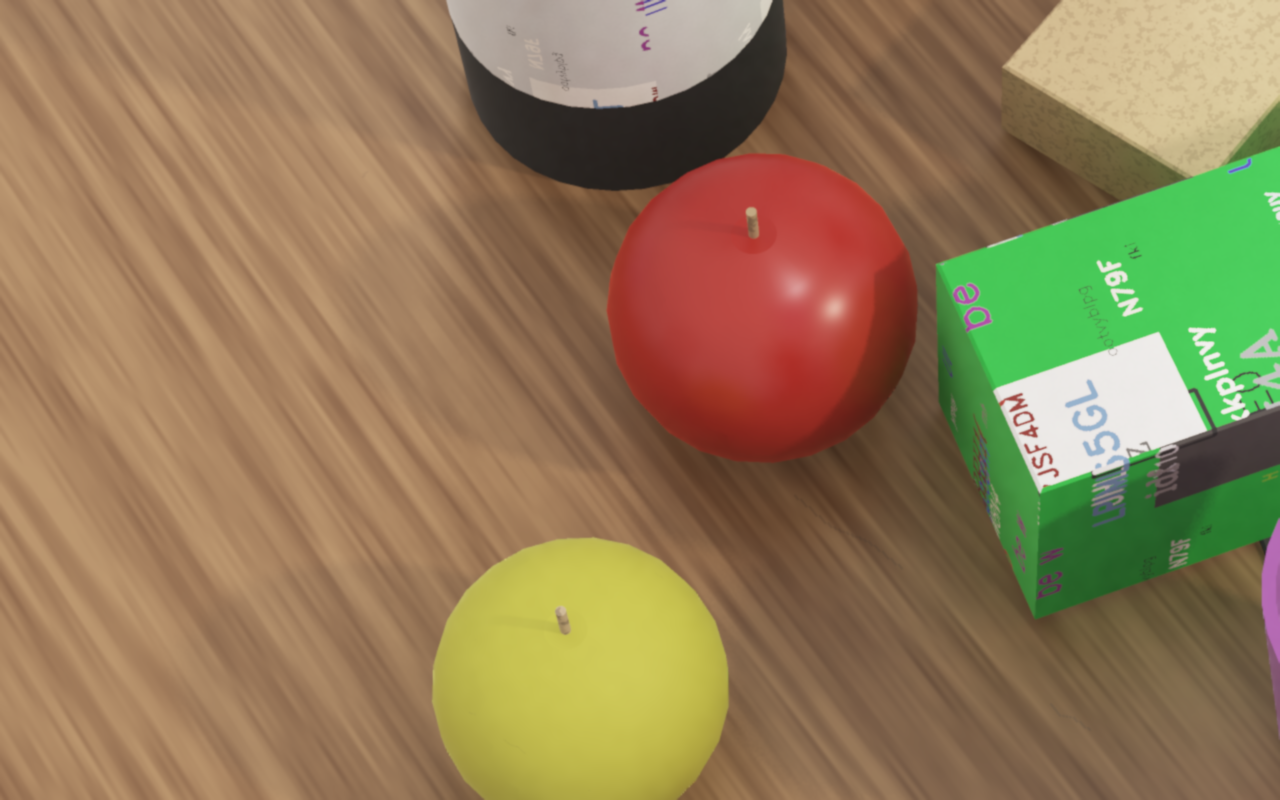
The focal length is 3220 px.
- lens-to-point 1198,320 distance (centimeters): 74.2
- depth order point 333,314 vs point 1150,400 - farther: point 333,314
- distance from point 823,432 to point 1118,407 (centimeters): 7.9
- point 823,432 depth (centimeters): 77.8
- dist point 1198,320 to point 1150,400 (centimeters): 2.4
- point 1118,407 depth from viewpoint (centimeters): 73.3
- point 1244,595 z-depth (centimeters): 78.6
